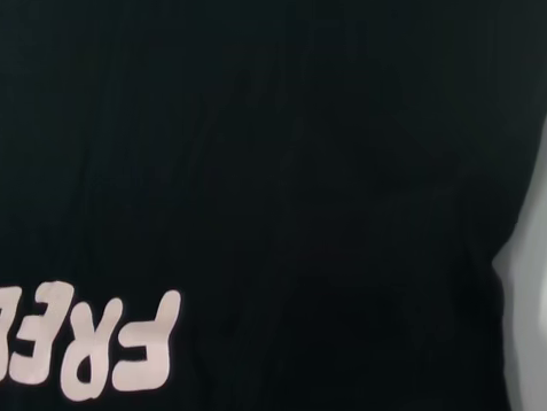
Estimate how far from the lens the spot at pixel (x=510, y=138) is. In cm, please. 26.0 cm
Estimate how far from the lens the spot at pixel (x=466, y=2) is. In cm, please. 29.4 cm
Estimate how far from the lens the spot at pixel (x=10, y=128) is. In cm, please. 45.3 cm
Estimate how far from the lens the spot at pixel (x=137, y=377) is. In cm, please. 31.8 cm
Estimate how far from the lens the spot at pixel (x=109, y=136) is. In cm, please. 39.5 cm
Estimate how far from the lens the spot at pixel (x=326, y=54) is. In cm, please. 32.8 cm
